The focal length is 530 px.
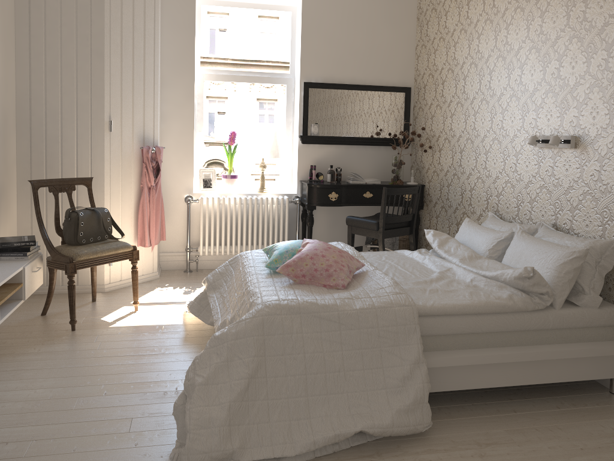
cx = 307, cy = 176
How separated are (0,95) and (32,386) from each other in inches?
78.1

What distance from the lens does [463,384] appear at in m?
2.37

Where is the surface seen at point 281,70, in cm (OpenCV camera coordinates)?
(-25, -103, 513)

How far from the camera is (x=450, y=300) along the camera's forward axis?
96.5 inches

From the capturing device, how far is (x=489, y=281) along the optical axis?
8.66 ft

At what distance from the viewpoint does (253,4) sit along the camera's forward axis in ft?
16.5

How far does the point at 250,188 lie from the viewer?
514 cm

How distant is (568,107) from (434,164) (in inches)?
68.1

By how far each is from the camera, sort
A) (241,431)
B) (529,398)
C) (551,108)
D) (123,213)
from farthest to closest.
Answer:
1. (123,213)
2. (551,108)
3. (529,398)
4. (241,431)

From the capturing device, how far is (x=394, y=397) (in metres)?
2.14

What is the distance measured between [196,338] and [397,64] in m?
3.19

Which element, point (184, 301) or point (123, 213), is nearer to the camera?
point (184, 301)

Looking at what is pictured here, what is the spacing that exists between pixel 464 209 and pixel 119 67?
113 inches

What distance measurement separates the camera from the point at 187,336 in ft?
10.5

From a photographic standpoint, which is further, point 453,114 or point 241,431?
point 453,114

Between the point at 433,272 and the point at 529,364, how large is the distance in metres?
0.69

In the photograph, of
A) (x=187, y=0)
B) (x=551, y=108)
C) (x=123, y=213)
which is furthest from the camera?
(x=187, y=0)

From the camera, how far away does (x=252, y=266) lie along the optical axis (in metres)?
2.91

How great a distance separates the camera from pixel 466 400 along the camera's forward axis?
2498 mm

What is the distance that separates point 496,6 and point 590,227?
1736mm

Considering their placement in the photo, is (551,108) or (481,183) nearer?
(551,108)

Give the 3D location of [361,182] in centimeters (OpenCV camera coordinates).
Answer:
(50, 5, 480)

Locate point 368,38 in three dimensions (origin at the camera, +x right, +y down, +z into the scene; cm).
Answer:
(58, -131, 499)
